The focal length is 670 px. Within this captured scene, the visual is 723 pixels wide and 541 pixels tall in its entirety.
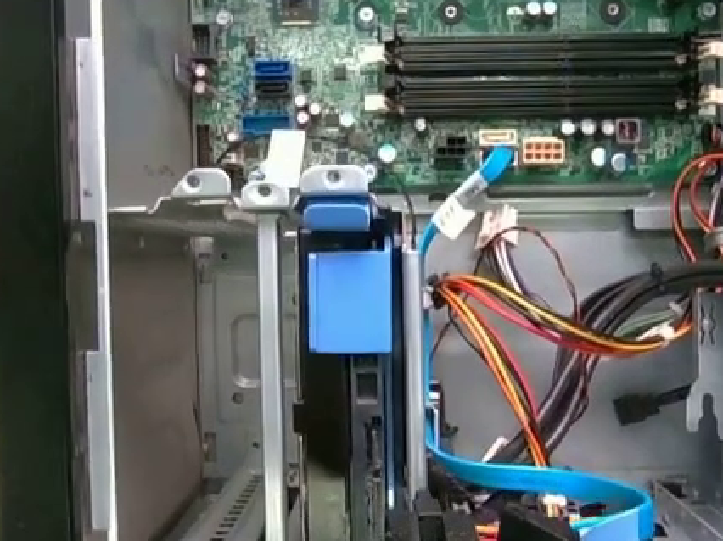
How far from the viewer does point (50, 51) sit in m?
0.161

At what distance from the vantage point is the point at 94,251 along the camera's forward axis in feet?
0.556

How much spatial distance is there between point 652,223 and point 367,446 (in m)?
0.203

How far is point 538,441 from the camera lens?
0.254 m

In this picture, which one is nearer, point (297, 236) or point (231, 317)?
point (297, 236)

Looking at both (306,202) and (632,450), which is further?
(632,450)

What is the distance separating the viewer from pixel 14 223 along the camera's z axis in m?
0.162

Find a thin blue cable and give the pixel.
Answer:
(528, 487)

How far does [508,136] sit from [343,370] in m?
0.169

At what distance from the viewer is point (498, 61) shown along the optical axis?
1.004 feet

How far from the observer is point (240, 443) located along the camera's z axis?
33.3 centimetres

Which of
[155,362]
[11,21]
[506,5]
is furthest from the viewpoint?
[506,5]

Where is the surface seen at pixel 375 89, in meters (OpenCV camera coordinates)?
(0.007, -0.084, 0.314)

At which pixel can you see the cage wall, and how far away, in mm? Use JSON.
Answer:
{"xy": [269, 373], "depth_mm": 179}

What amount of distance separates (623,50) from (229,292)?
218 millimetres

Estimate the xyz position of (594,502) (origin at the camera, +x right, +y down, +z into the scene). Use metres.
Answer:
(0.075, 0.075, 0.210)

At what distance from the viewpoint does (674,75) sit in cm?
30.4

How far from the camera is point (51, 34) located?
0.161 m

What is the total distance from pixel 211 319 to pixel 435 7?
0.183m
